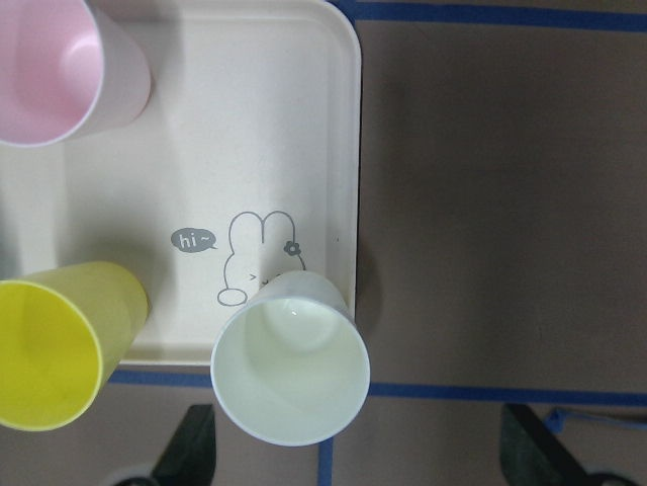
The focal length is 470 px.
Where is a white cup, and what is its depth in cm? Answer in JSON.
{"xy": [290, 369], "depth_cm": 29.4}
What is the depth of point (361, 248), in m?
0.303
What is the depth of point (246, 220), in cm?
29.8
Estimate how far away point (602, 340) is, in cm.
31.4
